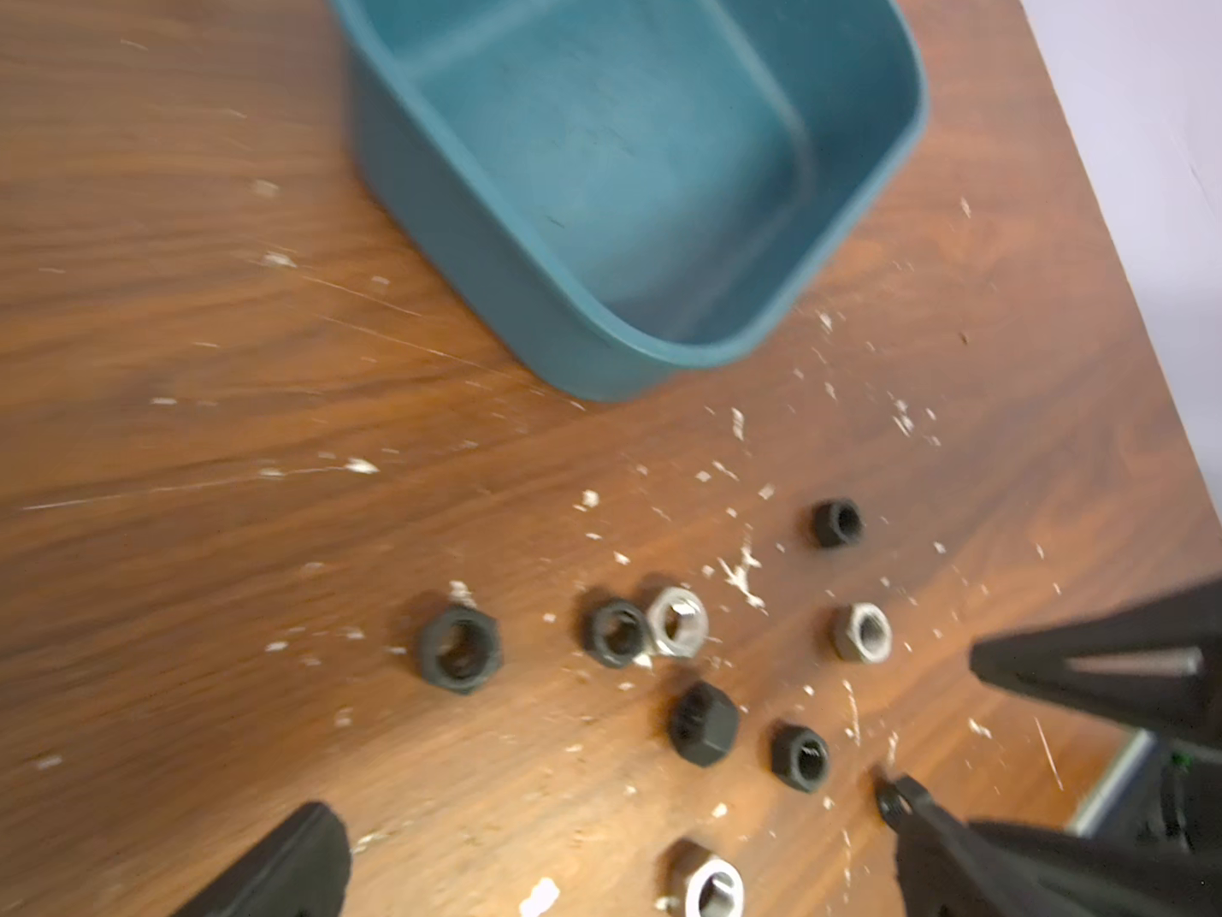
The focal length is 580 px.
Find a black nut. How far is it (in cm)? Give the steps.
Location: (462, 656)
Edges: (420, 634), (500, 664)
Size in pixels = √((500 - 420)² + (664 - 634)²) = 85 px
Actual size ≈ 2.6 cm
Distance from the camera = focal length · actual size / size in pixels = 580 · 2.6 / 85 = 17.7 cm
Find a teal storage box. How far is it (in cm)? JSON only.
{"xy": [639, 115], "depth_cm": 26.6}
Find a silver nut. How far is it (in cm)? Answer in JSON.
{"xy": [678, 621], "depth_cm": 22.3}
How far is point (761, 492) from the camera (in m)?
0.258
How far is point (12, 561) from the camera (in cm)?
14.2
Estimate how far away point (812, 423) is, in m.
0.282
